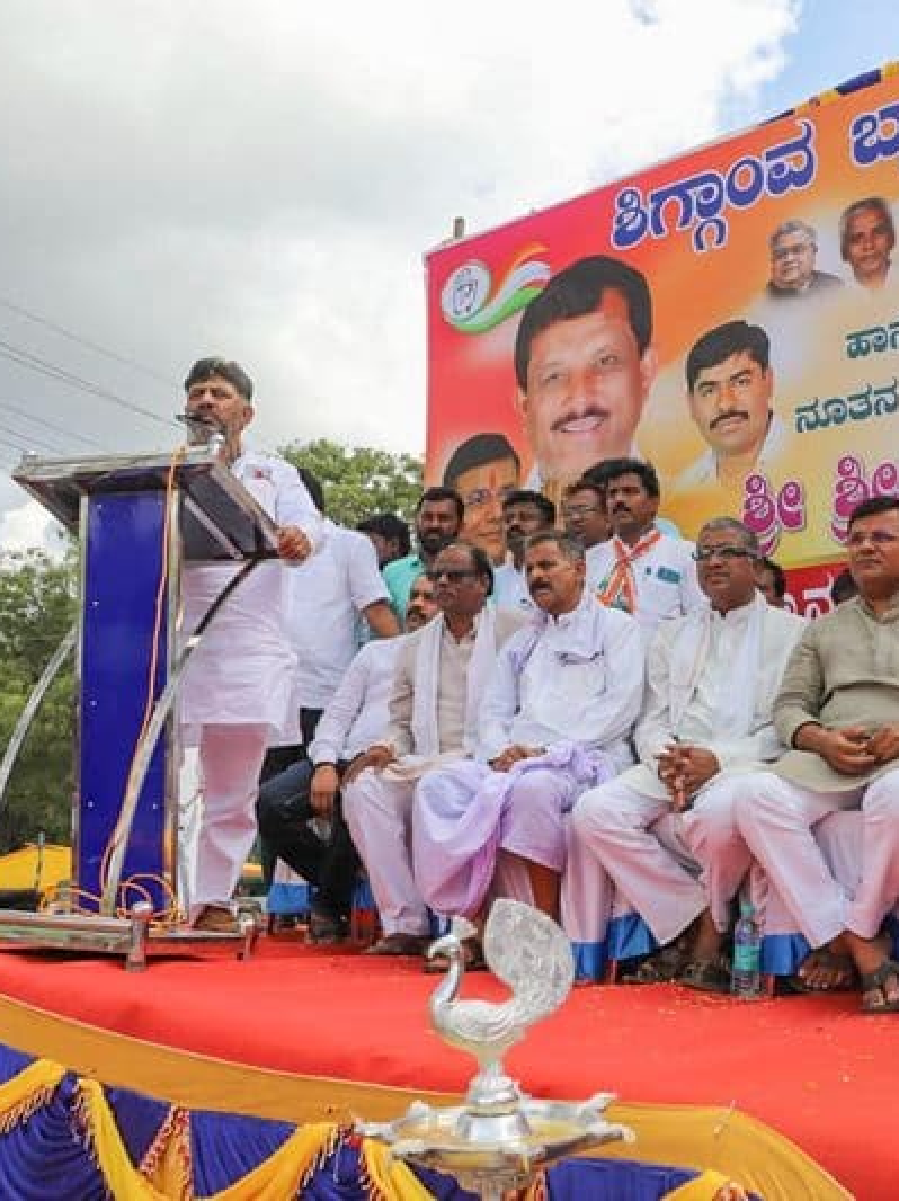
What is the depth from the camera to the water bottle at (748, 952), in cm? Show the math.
Edge pixels: (745, 895), (745, 998)
Actual size parallel to the image plane ~ 28.3 cm
Size in the image = 998 - 895 = 103 px
Focal length ~ 1310 px
Distance = focal length * actual size / size in the image = 1310 * 28.3 / 103 = 359.9 cm
